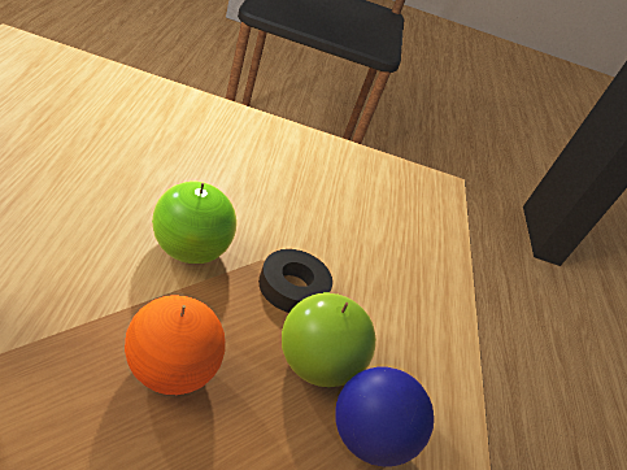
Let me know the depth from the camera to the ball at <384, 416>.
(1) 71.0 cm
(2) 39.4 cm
(2)
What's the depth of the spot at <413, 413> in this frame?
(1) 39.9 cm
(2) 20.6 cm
(1)
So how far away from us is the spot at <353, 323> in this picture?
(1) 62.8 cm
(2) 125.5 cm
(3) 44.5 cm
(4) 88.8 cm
(3)
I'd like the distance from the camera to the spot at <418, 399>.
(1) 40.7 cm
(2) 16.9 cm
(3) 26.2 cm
(1)
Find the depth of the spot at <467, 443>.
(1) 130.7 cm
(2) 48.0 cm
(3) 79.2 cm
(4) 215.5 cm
(2)
